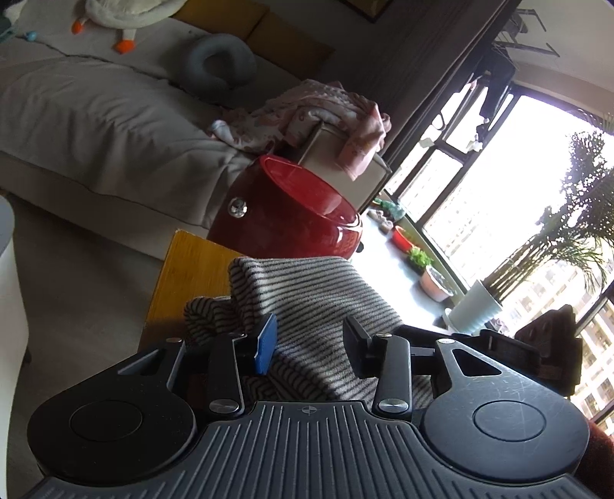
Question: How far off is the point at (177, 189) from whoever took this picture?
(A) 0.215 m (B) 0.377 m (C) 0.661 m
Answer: C

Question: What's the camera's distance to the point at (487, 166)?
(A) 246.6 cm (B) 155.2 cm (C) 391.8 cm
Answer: A

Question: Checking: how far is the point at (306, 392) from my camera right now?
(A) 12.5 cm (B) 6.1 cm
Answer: A

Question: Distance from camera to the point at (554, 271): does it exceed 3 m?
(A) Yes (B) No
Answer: B

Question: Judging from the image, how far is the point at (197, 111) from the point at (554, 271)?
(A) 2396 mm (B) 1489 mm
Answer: A

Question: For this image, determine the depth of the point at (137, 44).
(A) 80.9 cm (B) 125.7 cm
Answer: A

